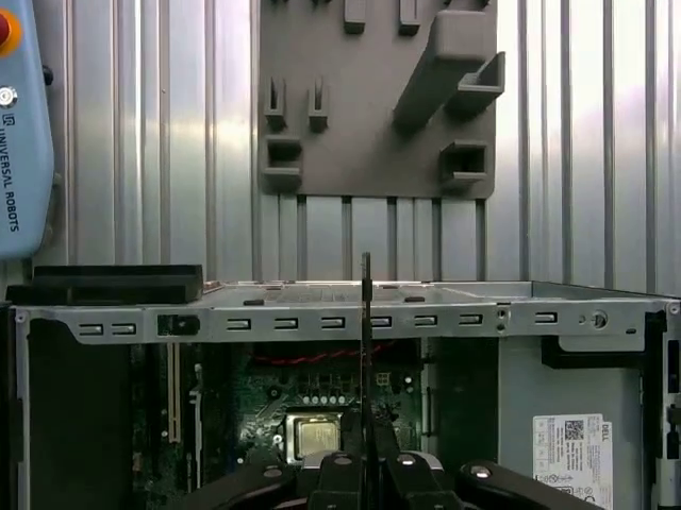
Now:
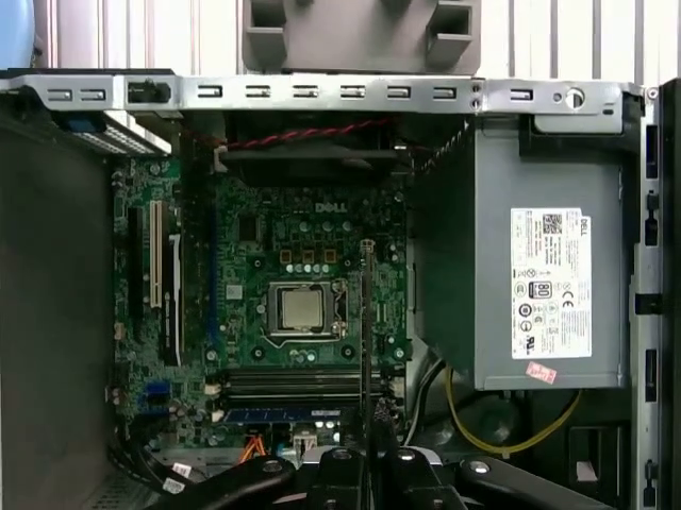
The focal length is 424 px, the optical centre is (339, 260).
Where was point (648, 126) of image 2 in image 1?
[670, 341]
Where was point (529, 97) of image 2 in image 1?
[553, 319]
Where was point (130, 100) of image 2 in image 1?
[160, 332]
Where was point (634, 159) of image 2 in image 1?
[656, 368]
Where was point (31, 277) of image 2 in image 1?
[55, 451]
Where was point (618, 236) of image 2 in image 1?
[639, 440]
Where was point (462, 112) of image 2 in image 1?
[487, 335]
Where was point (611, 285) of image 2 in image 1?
[633, 489]
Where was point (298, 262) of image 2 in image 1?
[314, 395]
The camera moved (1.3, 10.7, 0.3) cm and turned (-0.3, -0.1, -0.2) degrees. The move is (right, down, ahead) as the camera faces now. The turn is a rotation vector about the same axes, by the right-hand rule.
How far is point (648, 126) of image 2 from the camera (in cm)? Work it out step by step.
In image 1: (670, 341)
Lens distortion: small
With the camera's turn undone = (670, 341) rotated by (0.3, 0.1, 0.2) degrees = (671, 340)
Parallax in y = 340 - 126 = 214 px
Pixels from centre = 340 - 260 = 80 px
Depth = (focal length * move down - pixels from centre * move ahead) / parallax = (424 * 10.7 - 80 * 0.3) / 214 = (4536.8 - 24) / 214 = 4512.8 / 214 = 21.1 cm
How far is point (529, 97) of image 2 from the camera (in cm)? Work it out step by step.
In image 1: (553, 319)
Lens distortion: small
With the camera's turn undone = (553, 319) rotated by (0.3, 0.1, 0.2) degrees = (554, 318)
Parallax in y = 318 - 97 = 221 px
Pixels from centre = 318 - 260 = 58 px
Depth = (focal length * move down - pixels from centre * move ahead) / parallax = (424 * 10.7 - 58 * 0.3) / 221 = (4536.8 - 17.4) / 221 = 4519.4 / 221 = 20.4 cm
